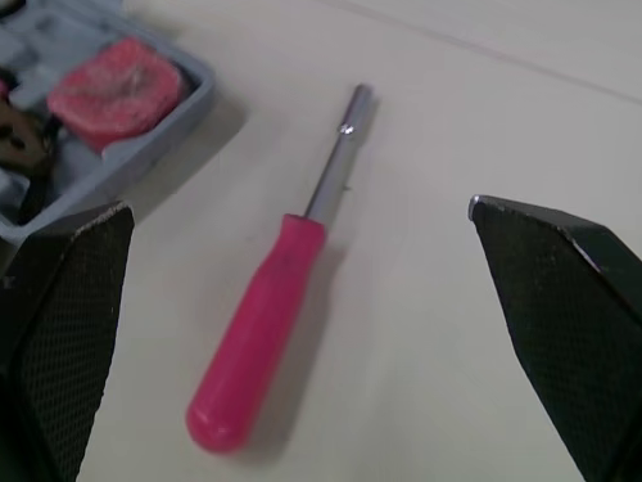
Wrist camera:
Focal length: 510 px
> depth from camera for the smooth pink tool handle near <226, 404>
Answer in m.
Maybe 0.160 meters.
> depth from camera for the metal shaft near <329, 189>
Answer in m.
Maybe 0.227 meters.
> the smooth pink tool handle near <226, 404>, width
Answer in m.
I'd estimate 0.021 meters.
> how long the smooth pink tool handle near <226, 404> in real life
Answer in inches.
About 3.6 inches, I think.
